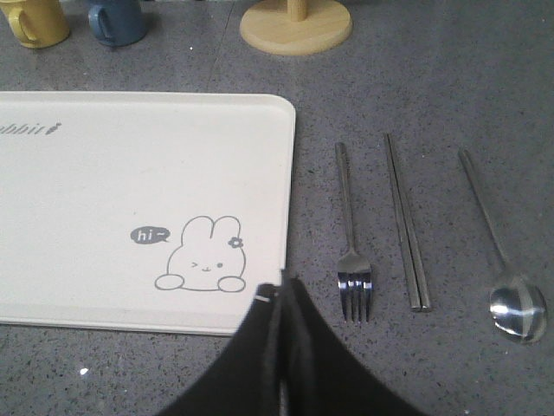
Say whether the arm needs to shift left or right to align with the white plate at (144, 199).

left

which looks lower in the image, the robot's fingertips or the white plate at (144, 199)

the robot's fingertips

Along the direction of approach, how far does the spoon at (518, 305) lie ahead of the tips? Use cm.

15

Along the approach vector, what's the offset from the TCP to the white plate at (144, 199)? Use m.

0.25

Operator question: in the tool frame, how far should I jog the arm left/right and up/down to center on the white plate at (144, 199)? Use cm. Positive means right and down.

(-12, 6)

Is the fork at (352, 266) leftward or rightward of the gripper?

right

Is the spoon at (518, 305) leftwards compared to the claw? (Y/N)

N

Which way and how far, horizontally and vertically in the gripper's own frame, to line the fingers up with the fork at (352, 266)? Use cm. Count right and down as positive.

(5, 9)

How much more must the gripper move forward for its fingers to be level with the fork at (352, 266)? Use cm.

18

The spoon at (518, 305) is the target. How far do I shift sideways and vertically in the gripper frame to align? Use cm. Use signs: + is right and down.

(16, 10)

